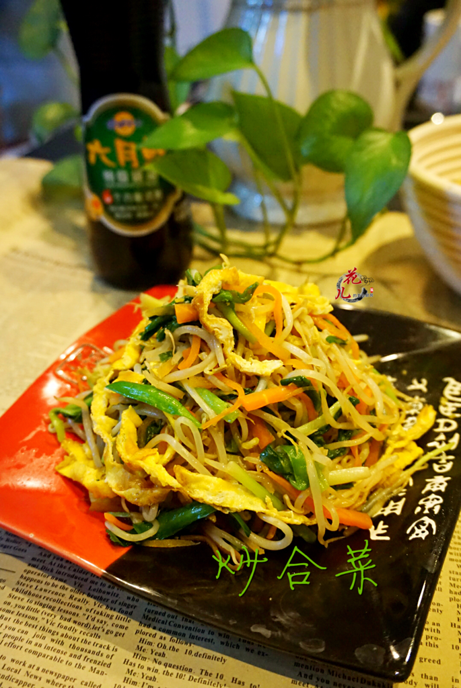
Can you tell how far the stir-fried vegetable dish is from the camera? It's roughly 34.1 centimetres from the lens.
What's the 3D distance the stir-fried vegetable dish @ 237,422 to the bottle label @ 125,166? About 20.6 centimetres, straight-line.
Judging from the image, how far is pixel 313,359 from the pothos plant @ 248,126? The distance is about 21.6 centimetres.
